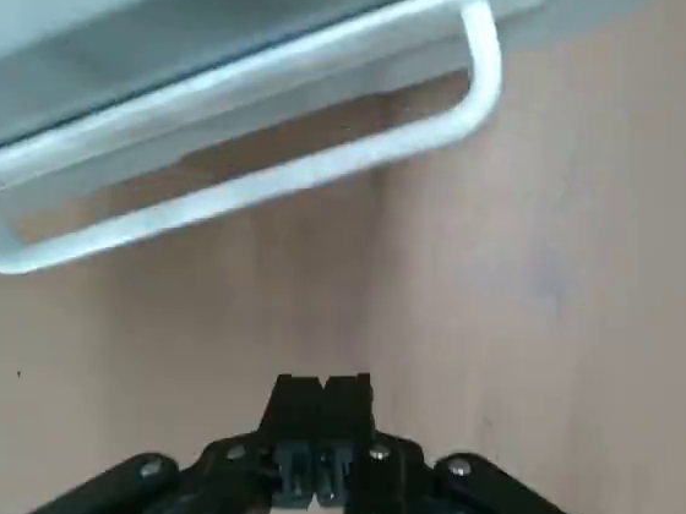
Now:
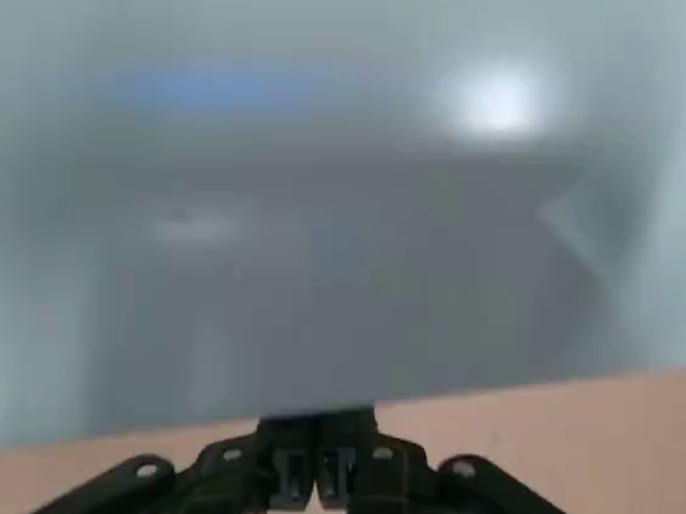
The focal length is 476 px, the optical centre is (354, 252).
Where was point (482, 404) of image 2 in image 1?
[550, 142]
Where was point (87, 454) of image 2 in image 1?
[139, 268]
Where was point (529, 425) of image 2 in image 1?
[610, 158]
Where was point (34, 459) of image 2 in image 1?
[91, 280]
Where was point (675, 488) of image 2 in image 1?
out of view
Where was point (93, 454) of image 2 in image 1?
[145, 267]
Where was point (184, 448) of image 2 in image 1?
[233, 245]
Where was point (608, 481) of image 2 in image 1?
out of view
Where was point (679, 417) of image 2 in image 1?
out of view
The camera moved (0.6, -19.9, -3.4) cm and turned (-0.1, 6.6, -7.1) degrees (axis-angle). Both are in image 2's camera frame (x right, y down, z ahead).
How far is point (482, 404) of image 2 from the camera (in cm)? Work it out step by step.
Same point in image 1: (550, 142)
Lens distortion: small
With the camera's turn undone = (550, 142) rotated by (0.1, -6.6, 7.1) degrees = (500, 166)
Parallax in y = 166 - 404 = -238 px
Pixels from centre = 166 - 252 = -86 px
Depth = (focal length * move down - pixels from centre * move ahead) / parallax = (476 * (-19.9) - (-86) * (-3.4)) / (-238) = (-9472.4 - 292.4) / (-238) = -9764.8 / (-238) = 41.0 cm
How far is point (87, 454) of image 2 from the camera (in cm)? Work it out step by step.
Same point in image 1: (139, 268)
Lens distortion: small
With the camera's turn undone = (139, 268) rotated by (0.1, -6.6, 7.1) degrees = (69, 236)
Parallax in y = 236 - 454 = -218 px
Pixels from centre = 236 - 252 = -16 px
Depth = (focal length * move down - pixels from centre * move ahead) / parallax = (476 * (-19.9) - (-16) * (-3.4)) / (-218) = (-9472.4 - 54.4) / (-218) = -9526.8 / (-218) = 43.7 cm
